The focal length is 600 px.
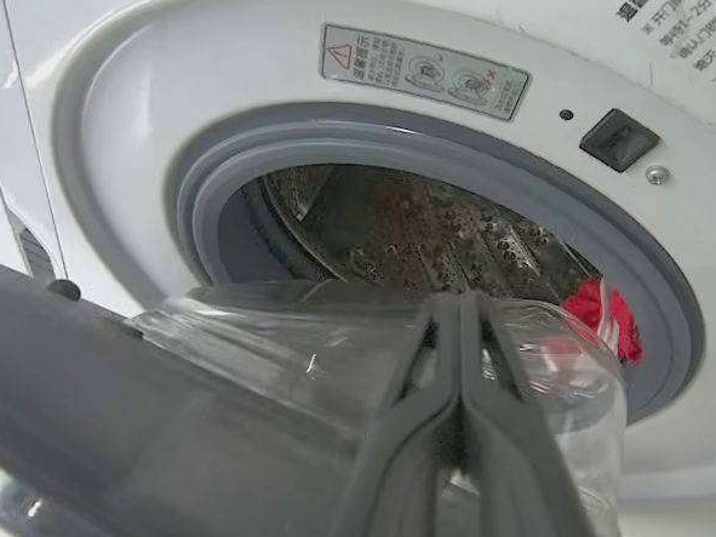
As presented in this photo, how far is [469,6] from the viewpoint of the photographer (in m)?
0.168

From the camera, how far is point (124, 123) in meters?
0.310

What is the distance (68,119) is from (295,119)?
12.7 cm

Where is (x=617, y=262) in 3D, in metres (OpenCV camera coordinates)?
(0.109, -0.002, 0.241)

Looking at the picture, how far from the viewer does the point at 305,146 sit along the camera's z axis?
0.272m

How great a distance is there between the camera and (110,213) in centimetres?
39.7

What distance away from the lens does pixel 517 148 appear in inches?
9.00

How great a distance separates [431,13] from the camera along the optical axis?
0.192 meters

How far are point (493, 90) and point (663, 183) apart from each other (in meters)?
0.074

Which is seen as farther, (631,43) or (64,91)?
(64,91)

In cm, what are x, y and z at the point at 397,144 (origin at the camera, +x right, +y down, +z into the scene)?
(1.6, -5.2, 24.7)

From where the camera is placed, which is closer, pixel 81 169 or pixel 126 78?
pixel 126 78

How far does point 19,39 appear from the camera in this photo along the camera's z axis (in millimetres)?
266

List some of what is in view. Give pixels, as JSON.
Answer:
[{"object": "clothes", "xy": [606, 318]}, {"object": "door", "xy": [32, 410]}]

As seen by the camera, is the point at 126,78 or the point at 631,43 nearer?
the point at 631,43

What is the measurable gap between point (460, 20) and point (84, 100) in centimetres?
20.3

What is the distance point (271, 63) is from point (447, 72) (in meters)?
0.077

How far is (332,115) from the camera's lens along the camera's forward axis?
258 mm
